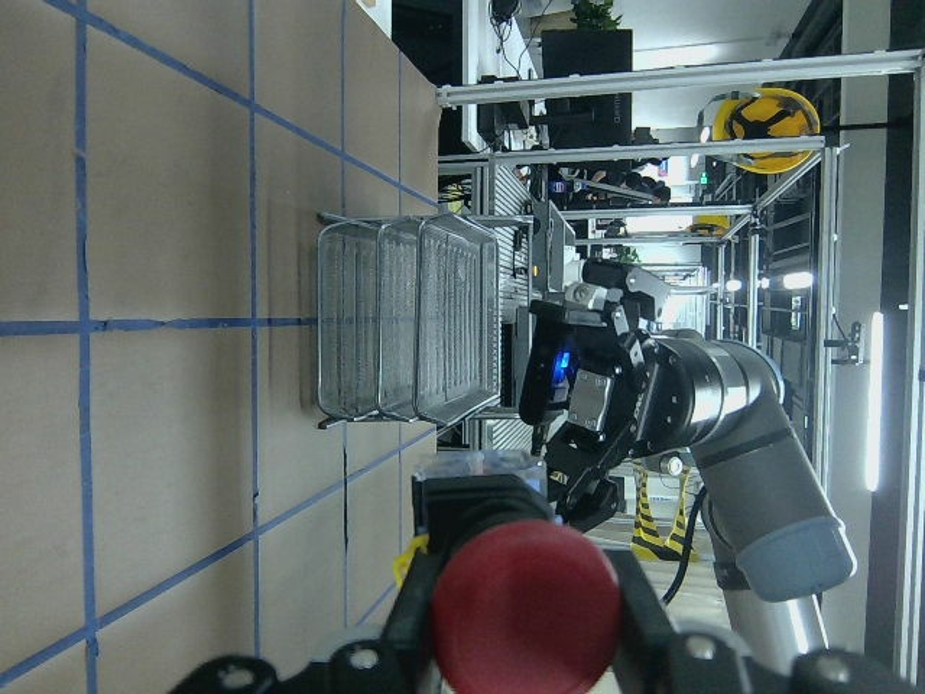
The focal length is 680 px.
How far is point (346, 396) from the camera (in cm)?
88.1
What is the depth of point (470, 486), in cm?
17.7
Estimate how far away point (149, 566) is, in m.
0.578
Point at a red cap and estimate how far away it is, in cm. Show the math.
Pixel: (525, 613)
Endpoints: (432, 607), (620, 607)
Size in pixels = 620 - 432 = 188 px
Physical size: about 3.5 cm
Depth = focal length * physical size / size in pixels = 680 * 3.5 / 188 = 12.7 cm
